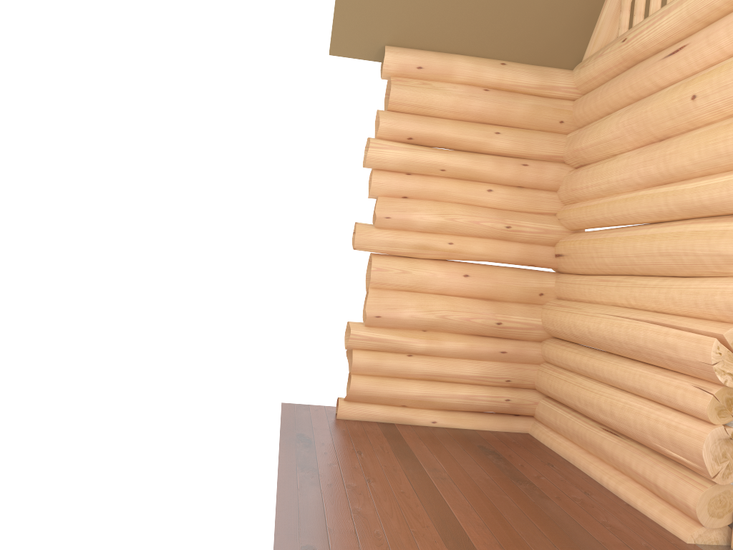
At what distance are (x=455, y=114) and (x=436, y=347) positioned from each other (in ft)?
9.03

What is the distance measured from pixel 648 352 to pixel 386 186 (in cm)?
340

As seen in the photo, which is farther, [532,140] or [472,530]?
[532,140]

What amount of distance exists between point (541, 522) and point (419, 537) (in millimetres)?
1078

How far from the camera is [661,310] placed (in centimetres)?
554

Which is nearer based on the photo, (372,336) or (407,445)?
(407,445)

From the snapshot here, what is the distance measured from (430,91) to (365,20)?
1.08 meters

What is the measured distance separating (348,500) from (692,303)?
3.11 metres

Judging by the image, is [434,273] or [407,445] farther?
[434,273]

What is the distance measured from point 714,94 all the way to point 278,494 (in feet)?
14.9

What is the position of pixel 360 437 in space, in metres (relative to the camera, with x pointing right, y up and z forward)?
(-0.06, -1.71, 6.69)

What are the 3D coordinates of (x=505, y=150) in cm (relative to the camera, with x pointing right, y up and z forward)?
(164, 147, 750)

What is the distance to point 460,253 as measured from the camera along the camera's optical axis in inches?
298

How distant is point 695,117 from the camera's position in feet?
17.1

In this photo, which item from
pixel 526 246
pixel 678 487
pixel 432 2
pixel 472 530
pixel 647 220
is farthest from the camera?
pixel 526 246

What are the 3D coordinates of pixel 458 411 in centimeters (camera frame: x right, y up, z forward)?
(111, -165, 766)

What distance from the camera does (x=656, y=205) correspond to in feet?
18.4

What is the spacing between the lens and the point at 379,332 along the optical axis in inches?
292

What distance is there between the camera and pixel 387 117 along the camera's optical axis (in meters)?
7.29

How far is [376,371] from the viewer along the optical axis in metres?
7.45

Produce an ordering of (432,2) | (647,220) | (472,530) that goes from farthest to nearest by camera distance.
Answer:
1. (432,2)
2. (647,220)
3. (472,530)

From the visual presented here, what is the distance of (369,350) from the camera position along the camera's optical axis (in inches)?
295

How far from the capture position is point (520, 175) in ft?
24.5
